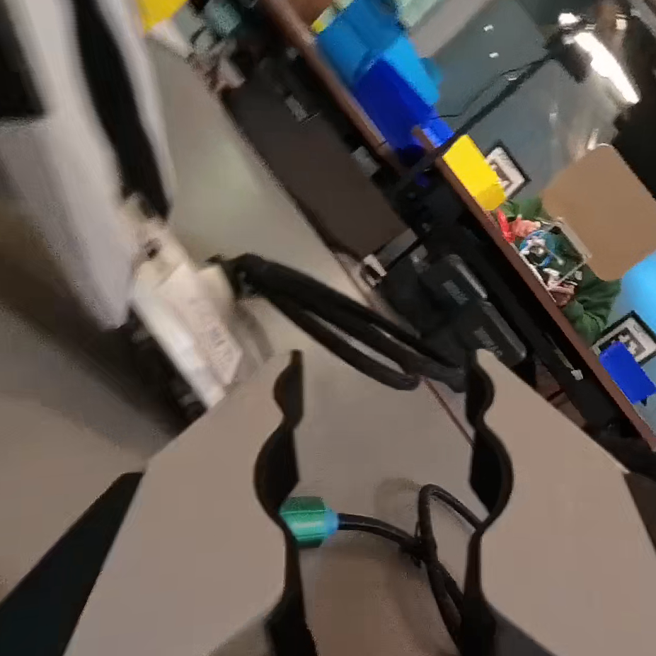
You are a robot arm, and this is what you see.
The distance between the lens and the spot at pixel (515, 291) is 69.2 inches.
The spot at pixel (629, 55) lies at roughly 147.5 inches from the camera.
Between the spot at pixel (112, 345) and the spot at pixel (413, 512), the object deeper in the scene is the spot at pixel (413, 512).
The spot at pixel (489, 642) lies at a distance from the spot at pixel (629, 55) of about 177.6 inches.
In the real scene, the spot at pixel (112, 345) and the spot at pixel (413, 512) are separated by 7.7 inches, point to point.
